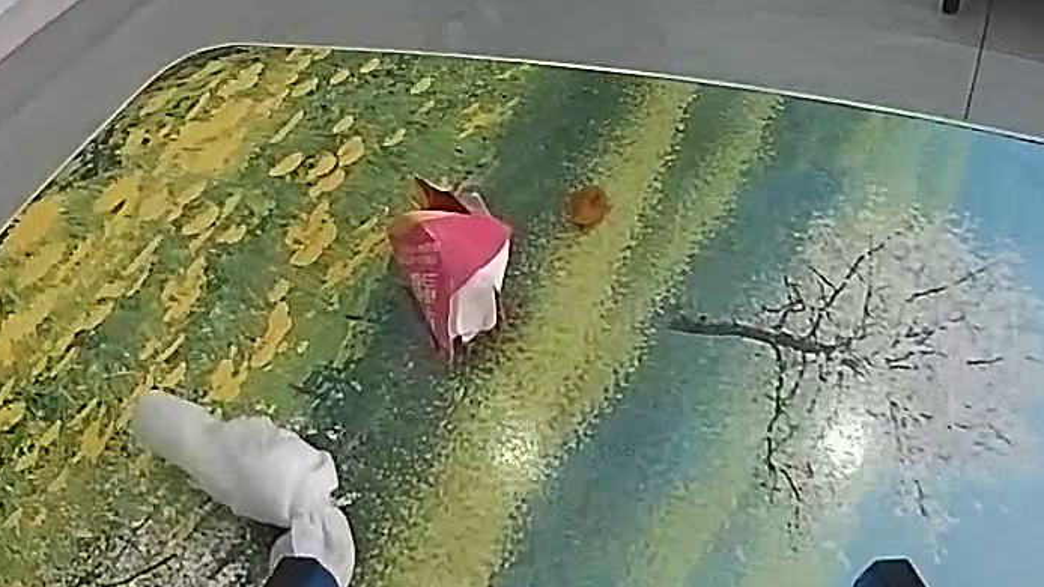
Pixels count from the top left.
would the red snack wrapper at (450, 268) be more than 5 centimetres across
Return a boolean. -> False
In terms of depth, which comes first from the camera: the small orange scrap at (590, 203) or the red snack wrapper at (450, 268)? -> Closer: the red snack wrapper
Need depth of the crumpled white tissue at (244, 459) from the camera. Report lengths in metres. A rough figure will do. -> It's about 0.24 metres away.
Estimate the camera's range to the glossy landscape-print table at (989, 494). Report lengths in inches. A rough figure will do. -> It's about 9 inches away.
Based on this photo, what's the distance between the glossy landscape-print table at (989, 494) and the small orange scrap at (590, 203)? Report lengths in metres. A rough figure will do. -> Best guess: 0.17 metres.
